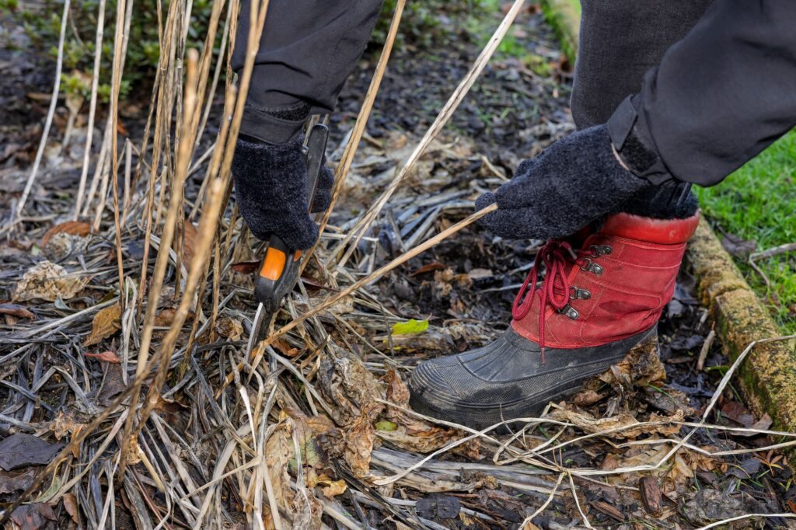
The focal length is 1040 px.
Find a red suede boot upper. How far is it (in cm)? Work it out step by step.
Position in the image: (603, 284)
Edges: (516, 331), (696, 228)
Size in the image = √((696 - 516)² + (331 - 228)²) = 207 px
Physical size ≈ 20.7 cm
Distance = focal length · physical size / size in the image = 1040 · 20.7 / 207 = 104.0 cm
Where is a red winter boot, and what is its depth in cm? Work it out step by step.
Position in the image: (562, 323)
Edges: (435, 416), (698, 218)
Size in the image = √((698 - 435)² + (416 - 218)²) = 329 px
Physical size ≈ 33.2 cm
Distance = focal length · physical size / size in the image = 1040 · 33.2 / 329 = 104.9 cm
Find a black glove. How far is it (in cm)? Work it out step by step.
Position in the image: (561, 189)
Edges: (482, 224), (619, 163)
Size in the image = √((619 - 482)² + (224 - 163)²) = 150 px
Physical size ≈ 13.1 cm
Distance = focal length · physical size / size in the image = 1040 · 13.1 / 150 = 90.8 cm
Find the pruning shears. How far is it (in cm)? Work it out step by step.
Position in the image: (282, 254)
Edges: (250, 351), (323, 125)
Size in the image = √((323 - 250)² + (351 - 125)²) = 237 px
Physical size ≈ 22.5 cm
Distance = focal length · physical size / size in the image = 1040 · 22.5 / 237 = 98.7 cm
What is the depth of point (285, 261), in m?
0.994
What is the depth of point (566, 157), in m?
0.912
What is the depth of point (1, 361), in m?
1.004
